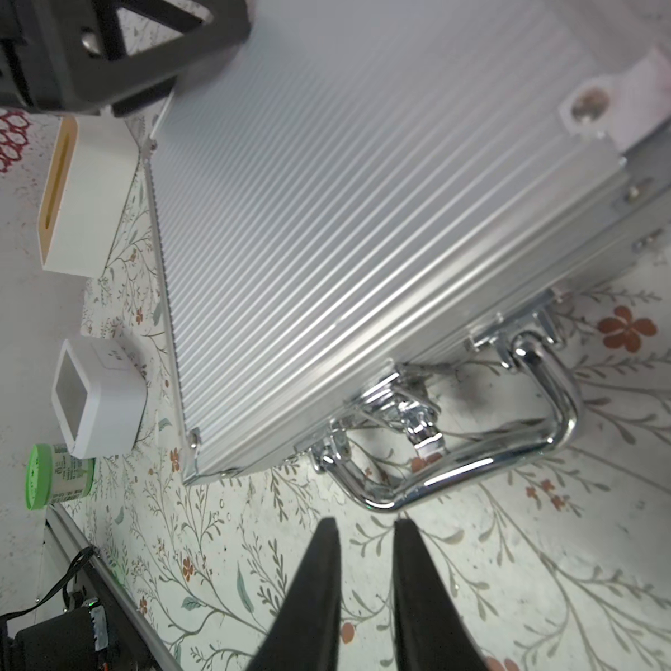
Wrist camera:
The case @ [357, 232]: lateral and vertical shift needed to align the TCP in cm? Reply in plain English. -> Move the gripper 0.4 centimetres to the left and 6.1 centimetres up.
Advance the TCP 4 centimetres along its approach direction: would it remain short of the case @ [357, 232]? True or false? -> true
